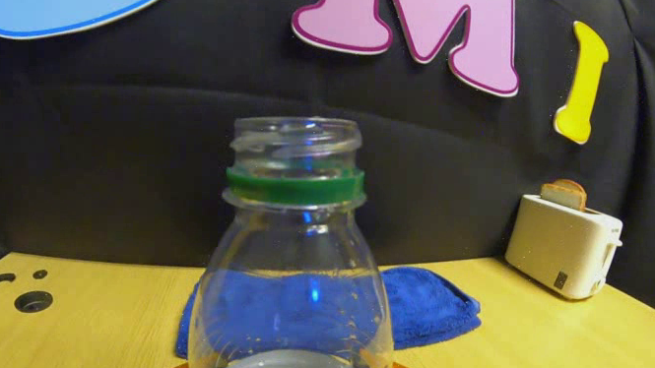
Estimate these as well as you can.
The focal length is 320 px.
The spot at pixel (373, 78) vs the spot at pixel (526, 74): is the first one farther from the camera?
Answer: nope
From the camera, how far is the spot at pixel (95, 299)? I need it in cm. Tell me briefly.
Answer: Somewhere near 28.1 cm.
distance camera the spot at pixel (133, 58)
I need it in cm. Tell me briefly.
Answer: About 27.3 cm from the camera.
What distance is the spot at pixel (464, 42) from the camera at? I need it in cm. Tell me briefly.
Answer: Estimated at 37.0 cm.
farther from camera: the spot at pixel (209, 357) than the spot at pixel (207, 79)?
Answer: nope
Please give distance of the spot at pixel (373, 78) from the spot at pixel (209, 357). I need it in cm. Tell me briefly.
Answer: It comes to 37.3 cm.
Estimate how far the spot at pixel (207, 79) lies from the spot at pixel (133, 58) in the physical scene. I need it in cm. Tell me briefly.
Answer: Just about 9.3 cm.
